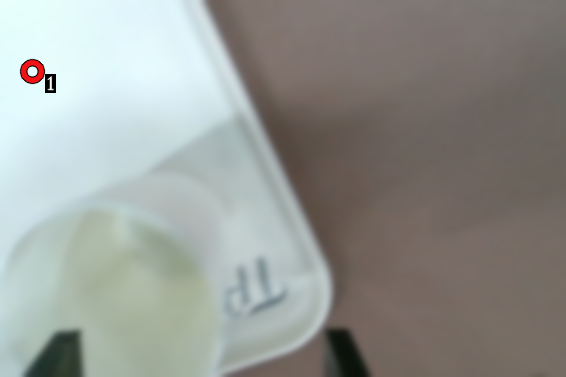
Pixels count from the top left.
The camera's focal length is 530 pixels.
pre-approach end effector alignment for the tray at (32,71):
left 8.0cm, then up 8.9cm
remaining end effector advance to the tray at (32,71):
8.2cm
